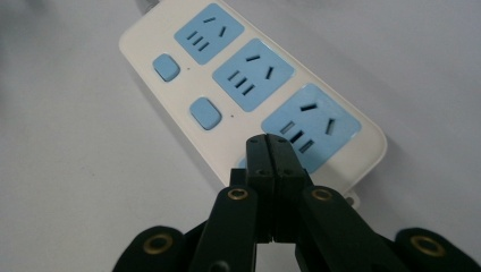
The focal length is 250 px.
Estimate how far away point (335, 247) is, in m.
0.050
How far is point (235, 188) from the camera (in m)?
0.071
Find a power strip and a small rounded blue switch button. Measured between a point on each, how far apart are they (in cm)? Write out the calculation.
Power strip: pixel (234, 90), depth ≈ 13.1 cm
Small rounded blue switch button: pixel (166, 66), depth ≈ 14.5 cm
Gap across the image ≈ 4.4 cm
Depth gap = 14.5 − 13.1 = 1.4 cm
Distance = √(gap across the image² + depth gap²) = √(4.4² + 1.4²) = 4.6 cm
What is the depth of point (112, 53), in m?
0.204
